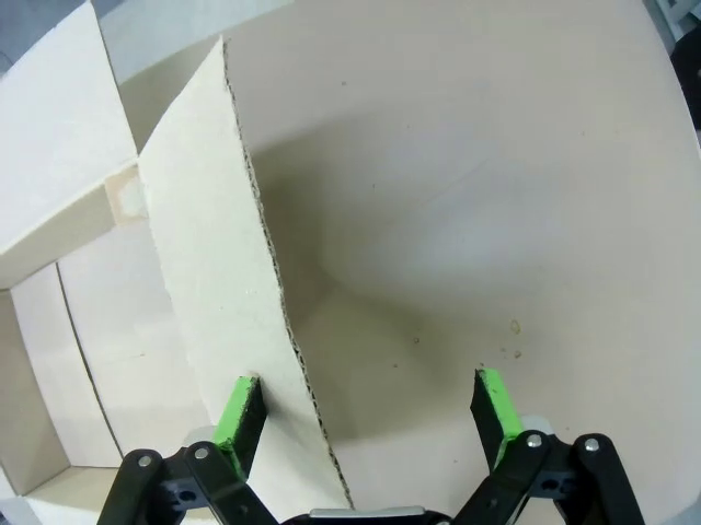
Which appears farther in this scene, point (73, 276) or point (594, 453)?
point (73, 276)

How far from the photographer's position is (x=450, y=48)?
269mm

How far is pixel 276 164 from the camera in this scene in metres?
0.300

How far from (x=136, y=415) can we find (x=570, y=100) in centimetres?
48.7

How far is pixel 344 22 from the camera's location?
11.07 inches

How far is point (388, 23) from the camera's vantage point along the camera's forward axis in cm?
27.6

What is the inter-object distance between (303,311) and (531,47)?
11.04 inches

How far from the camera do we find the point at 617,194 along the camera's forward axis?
256mm

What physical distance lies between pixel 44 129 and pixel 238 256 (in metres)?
0.214

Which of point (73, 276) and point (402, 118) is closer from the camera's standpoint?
point (402, 118)

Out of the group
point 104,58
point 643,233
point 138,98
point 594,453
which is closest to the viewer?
point 594,453

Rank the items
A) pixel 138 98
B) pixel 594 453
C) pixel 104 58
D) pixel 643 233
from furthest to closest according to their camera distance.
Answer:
pixel 138 98, pixel 643 233, pixel 104 58, pixel 594 453

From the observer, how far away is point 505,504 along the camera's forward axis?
0.073 metres

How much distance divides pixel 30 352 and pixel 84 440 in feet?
0.429

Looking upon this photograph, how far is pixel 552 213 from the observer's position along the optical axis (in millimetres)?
267

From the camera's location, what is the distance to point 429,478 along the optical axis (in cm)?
30.0

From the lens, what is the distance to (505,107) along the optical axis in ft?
0.875

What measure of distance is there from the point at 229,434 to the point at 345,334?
19.5 centimetres

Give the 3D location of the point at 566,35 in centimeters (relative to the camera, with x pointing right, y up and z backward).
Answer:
(17.7, 19.4, -25.1)

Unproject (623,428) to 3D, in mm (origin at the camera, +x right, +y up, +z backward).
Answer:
(237, -137, -268)

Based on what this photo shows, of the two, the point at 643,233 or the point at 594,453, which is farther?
the point at 643,233

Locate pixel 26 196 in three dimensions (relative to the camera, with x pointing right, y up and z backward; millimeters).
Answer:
(-248, 57, -226)

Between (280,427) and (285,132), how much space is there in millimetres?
230
